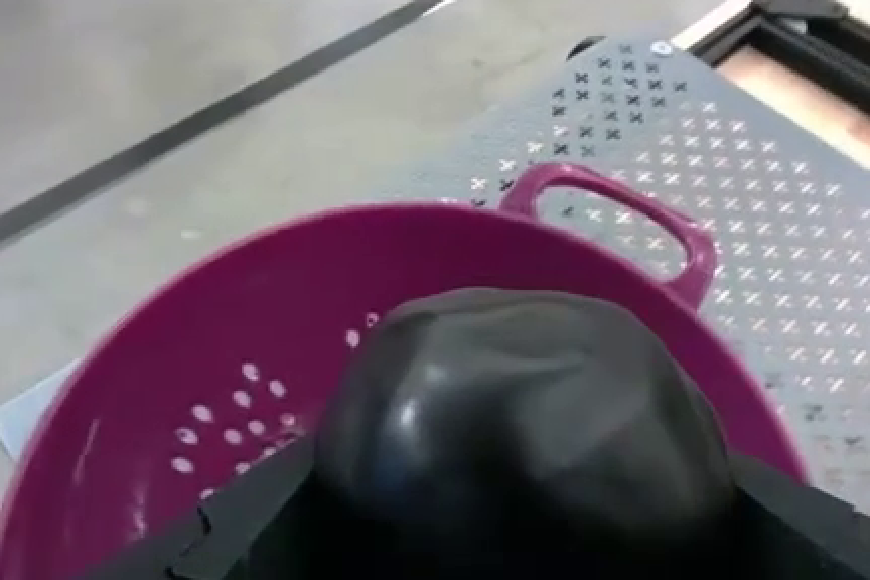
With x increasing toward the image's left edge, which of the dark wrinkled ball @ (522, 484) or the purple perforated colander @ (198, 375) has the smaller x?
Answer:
the dark wrinkled ball
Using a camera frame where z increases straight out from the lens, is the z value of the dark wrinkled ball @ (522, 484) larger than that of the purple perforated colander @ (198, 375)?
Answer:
no
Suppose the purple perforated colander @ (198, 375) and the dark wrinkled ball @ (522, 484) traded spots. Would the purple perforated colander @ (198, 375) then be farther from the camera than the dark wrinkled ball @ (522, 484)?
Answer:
no
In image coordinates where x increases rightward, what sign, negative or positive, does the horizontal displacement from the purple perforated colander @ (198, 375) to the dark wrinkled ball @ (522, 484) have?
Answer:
positive
